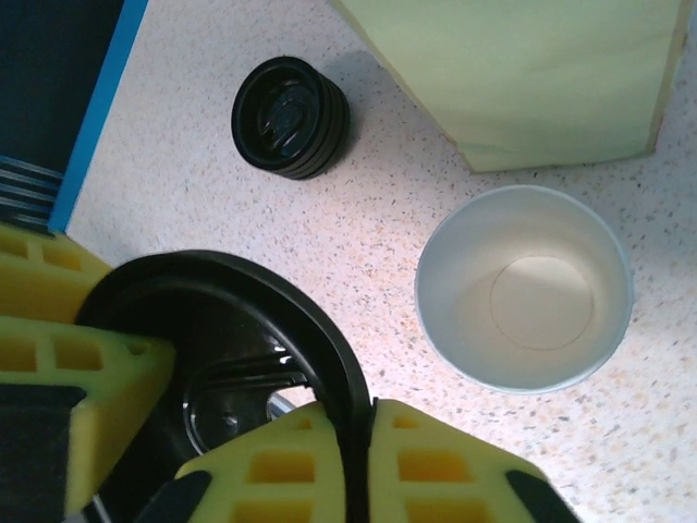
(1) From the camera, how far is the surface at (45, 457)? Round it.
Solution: 0.08 meters
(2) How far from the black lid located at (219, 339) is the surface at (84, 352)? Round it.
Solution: 0.03 meters
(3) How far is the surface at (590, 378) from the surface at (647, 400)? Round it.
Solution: 0.03 meters
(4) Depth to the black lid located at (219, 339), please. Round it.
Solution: 0.11 meters
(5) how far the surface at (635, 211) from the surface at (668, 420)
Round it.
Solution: 0.12 meters
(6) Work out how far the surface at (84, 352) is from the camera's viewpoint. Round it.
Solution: 0.10 meters
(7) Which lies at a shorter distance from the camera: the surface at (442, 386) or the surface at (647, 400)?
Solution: the surface at (647, 400)
